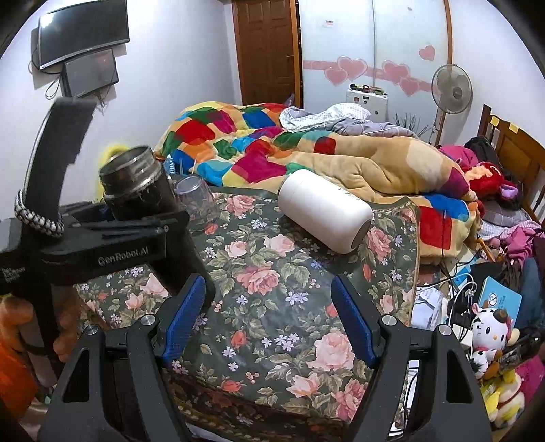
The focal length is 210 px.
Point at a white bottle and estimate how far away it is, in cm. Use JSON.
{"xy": [324, 214], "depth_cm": 26.9}
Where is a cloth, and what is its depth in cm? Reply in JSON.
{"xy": [273, 272], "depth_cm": 29.3}
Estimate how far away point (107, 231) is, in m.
0.11
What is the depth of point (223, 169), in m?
0.67
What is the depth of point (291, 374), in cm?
19.3
